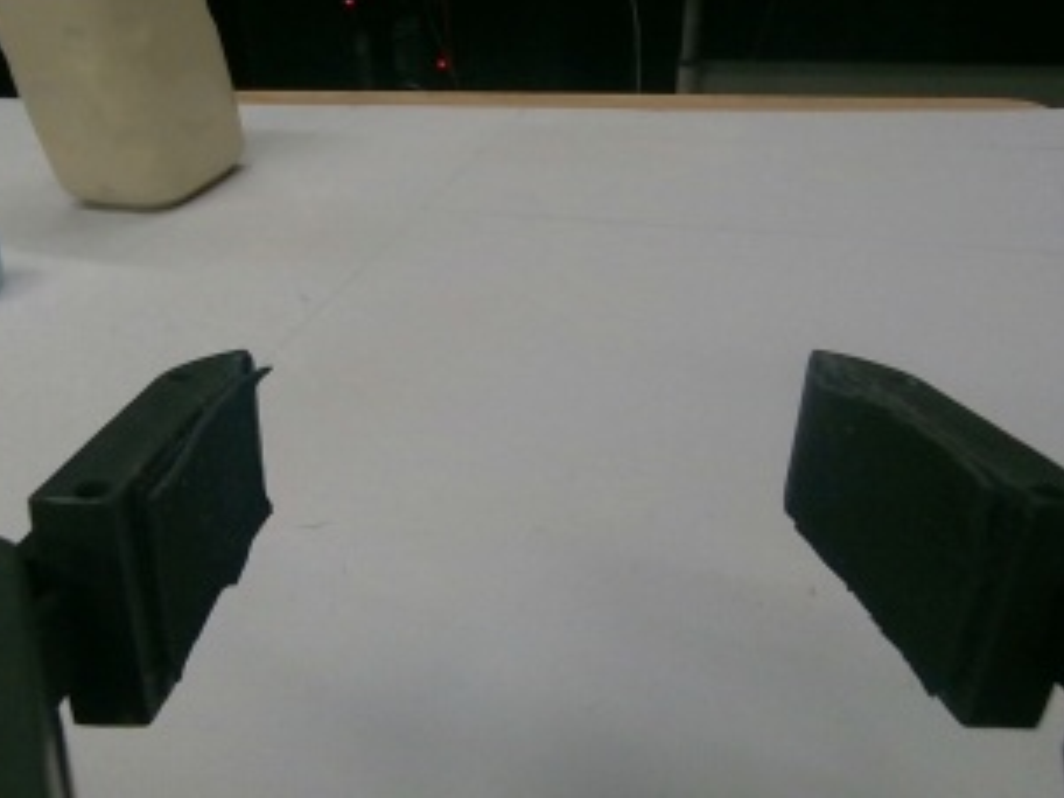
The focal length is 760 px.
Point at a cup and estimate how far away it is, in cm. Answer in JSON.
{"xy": [103, 19], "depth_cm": 32.5}
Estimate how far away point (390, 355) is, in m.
0.25
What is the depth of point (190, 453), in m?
0.08
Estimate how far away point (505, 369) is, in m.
0.24
